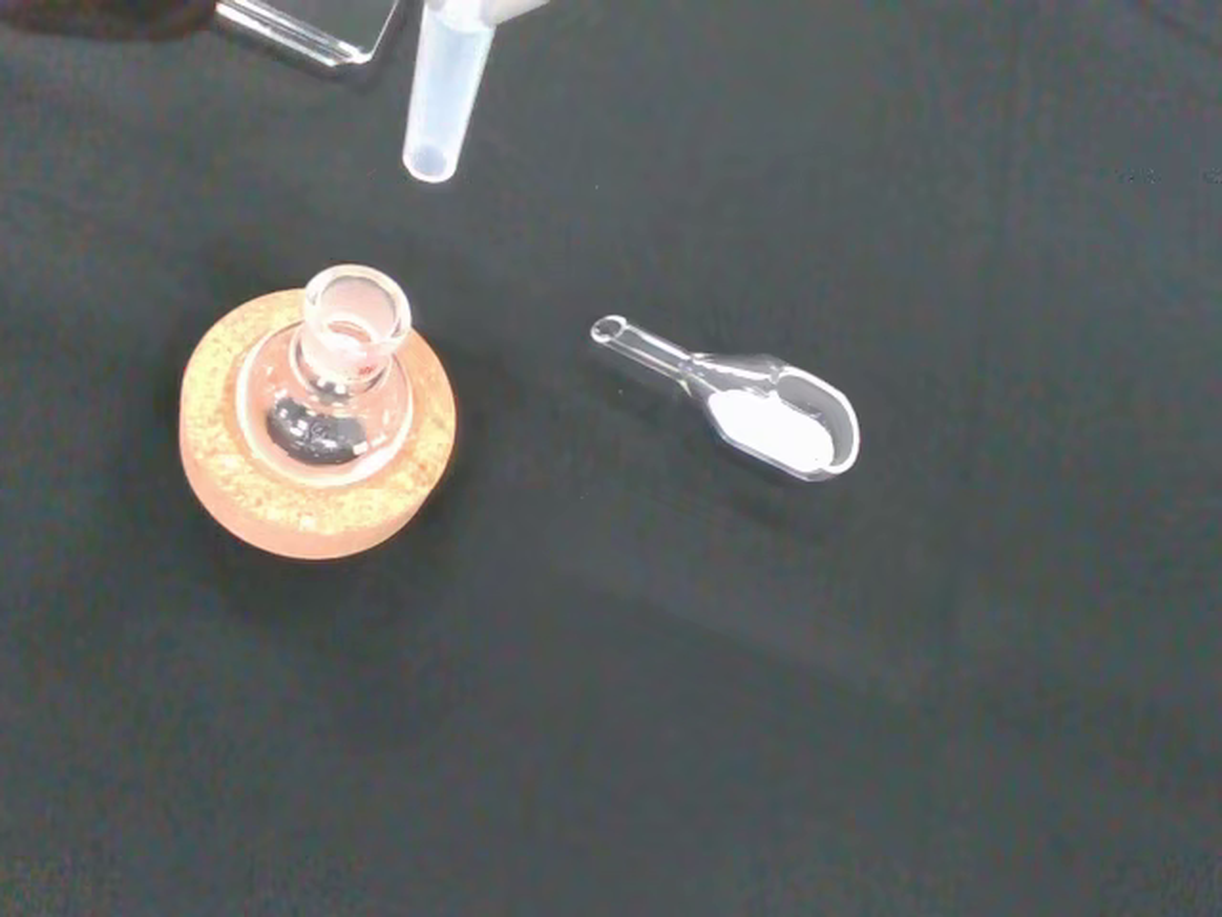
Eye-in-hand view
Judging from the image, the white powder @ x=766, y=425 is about 5 centimetres long.
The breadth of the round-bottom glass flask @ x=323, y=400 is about 5 centimetres.
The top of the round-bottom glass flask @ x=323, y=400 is 9 centimetres above the table.
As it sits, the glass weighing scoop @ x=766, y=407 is 2 centimetres tall.
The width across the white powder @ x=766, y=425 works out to 2 centimetres.
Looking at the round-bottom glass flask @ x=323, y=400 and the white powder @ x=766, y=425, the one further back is the white powder.
